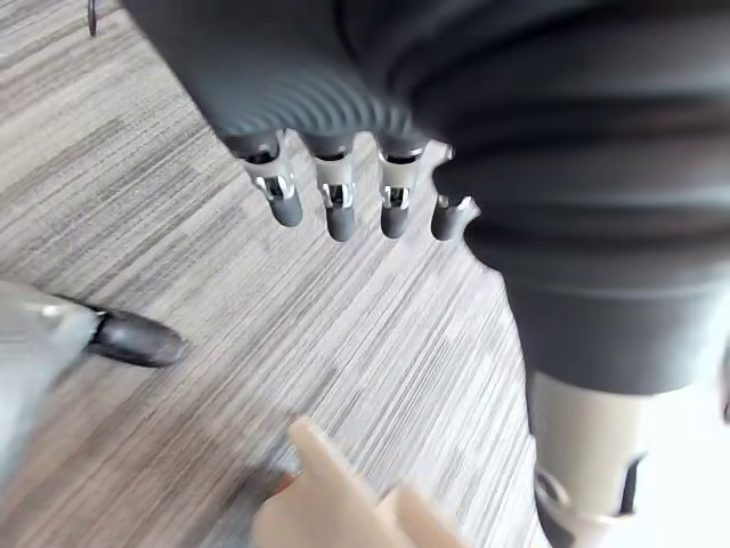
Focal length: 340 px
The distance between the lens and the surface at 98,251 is 45 cm.
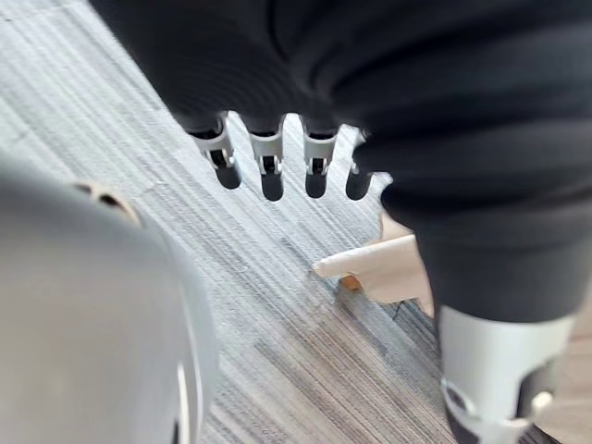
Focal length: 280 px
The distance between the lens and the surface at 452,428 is 8 cm.
